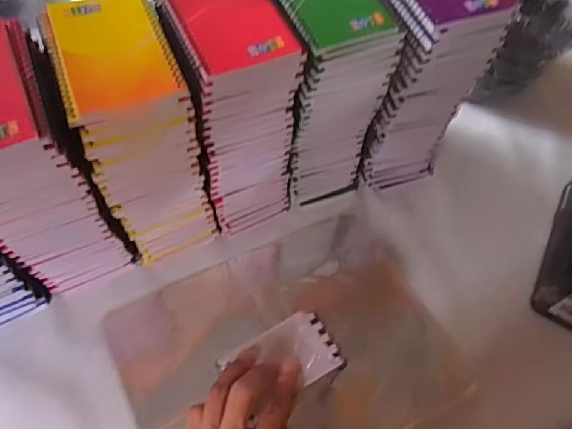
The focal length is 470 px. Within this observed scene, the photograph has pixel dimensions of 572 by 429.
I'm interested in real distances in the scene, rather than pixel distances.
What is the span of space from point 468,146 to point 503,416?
1.159 ft

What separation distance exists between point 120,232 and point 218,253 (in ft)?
0.394

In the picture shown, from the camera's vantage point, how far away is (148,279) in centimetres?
55.3

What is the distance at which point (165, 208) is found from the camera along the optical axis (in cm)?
48.2

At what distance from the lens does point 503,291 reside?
54.6 centimetres

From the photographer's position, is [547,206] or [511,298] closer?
[511,298]

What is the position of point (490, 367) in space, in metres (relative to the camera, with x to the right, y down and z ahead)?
(0.230, 0.172, 0.515)

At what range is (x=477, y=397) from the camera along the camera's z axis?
0.504 metres

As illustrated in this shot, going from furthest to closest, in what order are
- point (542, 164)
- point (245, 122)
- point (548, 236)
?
point (542, 164) > point (548, 236) > point (245, 122)

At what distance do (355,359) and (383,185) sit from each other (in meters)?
0.235

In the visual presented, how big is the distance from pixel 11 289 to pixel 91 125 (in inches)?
8.41

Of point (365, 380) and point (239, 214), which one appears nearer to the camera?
point (365, 380)

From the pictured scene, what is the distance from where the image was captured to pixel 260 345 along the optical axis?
1.296 ft

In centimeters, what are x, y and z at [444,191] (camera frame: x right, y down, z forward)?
(21.4, -2.9, 62.3)

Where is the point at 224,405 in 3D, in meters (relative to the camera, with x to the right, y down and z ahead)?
(-0.044, 0.139, 0.338)

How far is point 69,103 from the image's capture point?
35.5 cm

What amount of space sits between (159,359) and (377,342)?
239 mm

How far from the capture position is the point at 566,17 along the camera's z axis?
57.1 cm

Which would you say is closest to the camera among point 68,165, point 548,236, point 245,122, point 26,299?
point 68,165

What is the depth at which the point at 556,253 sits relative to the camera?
54.5 cm

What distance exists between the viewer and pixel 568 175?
635 millimetres

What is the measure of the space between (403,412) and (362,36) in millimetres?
380

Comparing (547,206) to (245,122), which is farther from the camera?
(547,206)
